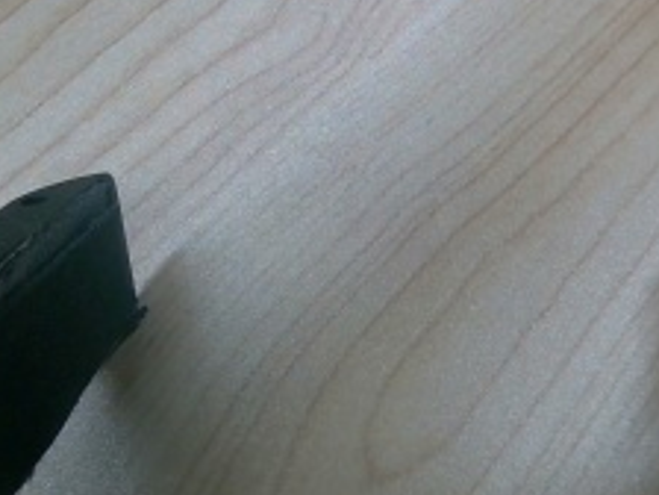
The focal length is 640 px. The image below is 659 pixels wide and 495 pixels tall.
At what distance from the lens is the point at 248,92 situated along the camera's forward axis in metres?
0.111

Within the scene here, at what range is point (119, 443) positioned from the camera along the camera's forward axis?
0.095 metres

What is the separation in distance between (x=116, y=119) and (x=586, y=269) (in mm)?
81

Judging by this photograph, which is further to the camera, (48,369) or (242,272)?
(242,272)

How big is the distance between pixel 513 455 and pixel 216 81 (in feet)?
0.254

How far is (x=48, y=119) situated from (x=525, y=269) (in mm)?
83

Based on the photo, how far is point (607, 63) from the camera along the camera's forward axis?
10.6 centimetres

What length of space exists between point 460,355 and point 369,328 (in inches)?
0.55

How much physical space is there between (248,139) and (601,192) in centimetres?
5.9

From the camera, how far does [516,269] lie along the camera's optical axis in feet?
0.317

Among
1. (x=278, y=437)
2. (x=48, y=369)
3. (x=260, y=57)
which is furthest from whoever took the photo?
(x=260, y=57)

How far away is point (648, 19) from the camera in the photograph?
109 mm

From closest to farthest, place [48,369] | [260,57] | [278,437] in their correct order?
[48,369] < [278,437] < [260,57]

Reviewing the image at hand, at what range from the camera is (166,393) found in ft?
0.316

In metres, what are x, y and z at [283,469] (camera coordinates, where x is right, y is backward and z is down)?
(-0.006, -0.091, 0.031)

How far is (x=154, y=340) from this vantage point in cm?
9.9

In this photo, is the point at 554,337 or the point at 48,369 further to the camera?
the point at 554,337

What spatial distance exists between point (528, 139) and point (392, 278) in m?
0.033

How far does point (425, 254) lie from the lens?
0.099m

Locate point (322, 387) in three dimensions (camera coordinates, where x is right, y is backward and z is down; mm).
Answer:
(-1, -94, 20)

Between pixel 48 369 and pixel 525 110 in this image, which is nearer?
pixel 48 369

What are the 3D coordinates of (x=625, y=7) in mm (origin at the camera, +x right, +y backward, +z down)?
(54, -110, -44)

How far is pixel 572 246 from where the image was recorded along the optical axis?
97 mm
